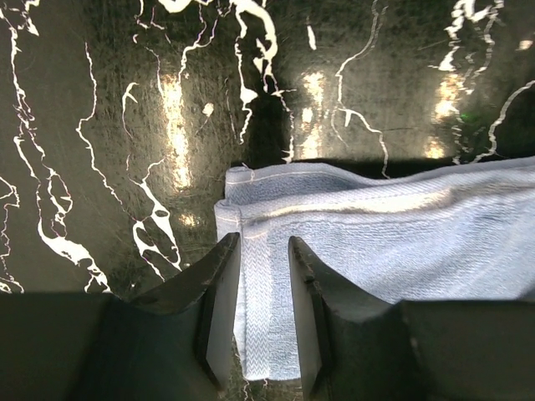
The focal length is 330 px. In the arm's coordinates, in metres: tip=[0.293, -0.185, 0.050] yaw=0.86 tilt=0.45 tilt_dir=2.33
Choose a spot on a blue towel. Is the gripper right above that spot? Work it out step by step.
Blue towel: pixel (445, 233)
Going straight down, the gripper lands at: (263, 227)
Offset right in the image ≈ 0.093 m
Offset up in the image ≈ -0.002 m
Image right, in the arm's axes = (cos(yaw), sin(yaw)) = (cos(0.86), sin(0.86)) = (0.652, 0.758)
Image up, in the arm's axes = (-sin(yaw), cos(yaw)) = (-0.758, 0.652)
Move = offset right × image right + offset up × image up = 0.093 × (0.652, 0.758) + (-0.002) × (-0.758, 0.652) = (0.062, 0.069) m
Target = tip + move = (0.293, -0.185) + (0.062, 0.069) = (0.355, -0.116) m
Distance to move = √(0.062² + 0.069²) = 0.093 m
Lined up (within 0.02 m)? 0.093 ≥ 0.02, so no
